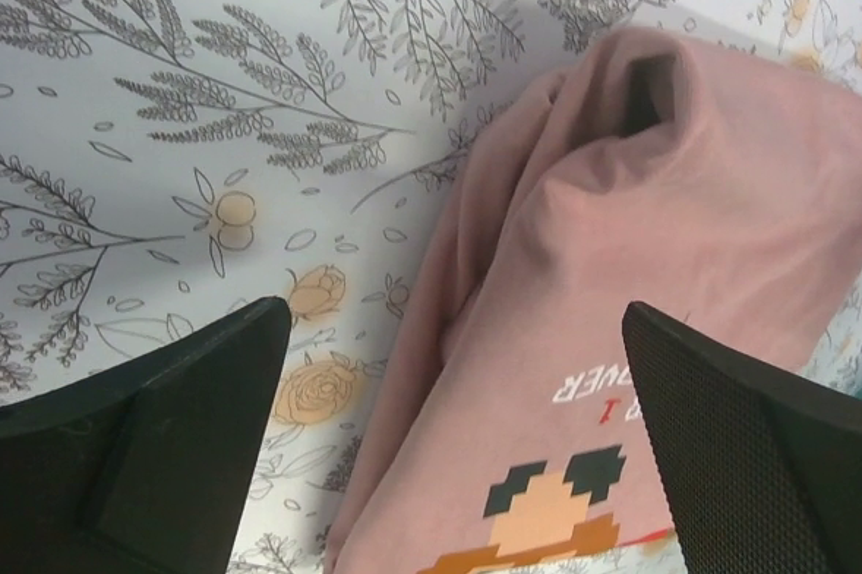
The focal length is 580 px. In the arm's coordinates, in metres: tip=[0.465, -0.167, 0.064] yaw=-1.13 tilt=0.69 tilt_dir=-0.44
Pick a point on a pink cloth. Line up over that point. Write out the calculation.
Pink cloth: at (736, 215)
Spot straight below the gripper: (375, 244)
Offset right in the image ≈ 0.124 m
Offset up in the image ≈ -0.001 m
Image right, in the arm's axes = (cos(yaw), sin(yaw)) = (cos(-1.13), sin(-1.13)) = (0.427, -0.904)
Image up, in the arm's axes = (-sin(yaw), cos(yaw)) = (0.904, 0.427)
Move = offset right · image right + offset up · image up = 0.124 · (0.427, -0.904) + (-0.001) · (0.904, 0.427) = (0.052, -0.113) m
Target = tip + move = (0.465, -0.167) + (0.052, -0.113) = (0.517, -0.280) m
Distance to move = √(0.052² + (-0.113)²) = 0.124 m
Lined up before the move (within 0.02 m)? 0.124 ≥ 0.02, so no
